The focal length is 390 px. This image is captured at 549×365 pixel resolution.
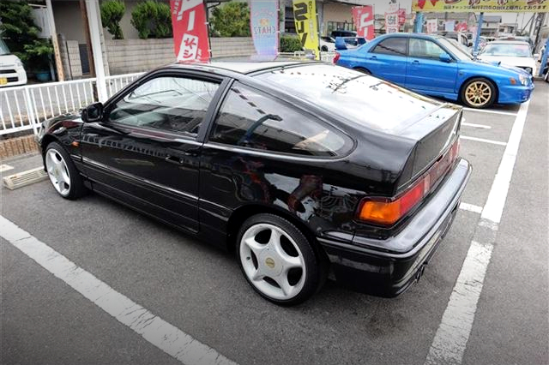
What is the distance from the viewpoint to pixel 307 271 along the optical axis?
91.0 inches

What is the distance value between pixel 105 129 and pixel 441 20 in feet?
146

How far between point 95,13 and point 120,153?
374 cm

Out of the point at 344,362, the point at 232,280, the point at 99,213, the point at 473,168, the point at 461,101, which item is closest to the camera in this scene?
the point at 344,362

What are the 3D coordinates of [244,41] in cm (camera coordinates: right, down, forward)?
(-139, -661, 1845)

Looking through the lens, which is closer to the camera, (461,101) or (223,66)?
(223,66)

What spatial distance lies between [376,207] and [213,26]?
18009 millimetres

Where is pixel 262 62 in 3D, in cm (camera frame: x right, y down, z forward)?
(-10, -93, 303)

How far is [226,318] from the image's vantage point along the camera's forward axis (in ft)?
7.95

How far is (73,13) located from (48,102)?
33.4 ft

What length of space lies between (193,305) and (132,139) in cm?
137

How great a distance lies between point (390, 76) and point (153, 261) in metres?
8.11

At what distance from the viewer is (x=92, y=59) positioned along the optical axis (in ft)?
22.4

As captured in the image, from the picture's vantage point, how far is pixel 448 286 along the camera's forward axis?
2.76 meters

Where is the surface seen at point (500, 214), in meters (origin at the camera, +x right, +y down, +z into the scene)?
(2.21, 0.31, 3.85)

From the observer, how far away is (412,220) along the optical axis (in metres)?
2.24

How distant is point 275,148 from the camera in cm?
233

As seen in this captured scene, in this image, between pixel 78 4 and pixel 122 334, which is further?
pixel 78 4

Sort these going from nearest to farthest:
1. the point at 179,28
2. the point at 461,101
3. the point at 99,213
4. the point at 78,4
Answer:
1. the point at 99,213
2. the point at 179,28
3. the point at 461,101
4. the point at 78,4

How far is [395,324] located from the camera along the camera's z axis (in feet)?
7.88

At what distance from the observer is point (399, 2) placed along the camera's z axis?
20.5 m

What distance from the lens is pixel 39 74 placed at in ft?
41.4

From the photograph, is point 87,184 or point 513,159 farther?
point 513,159
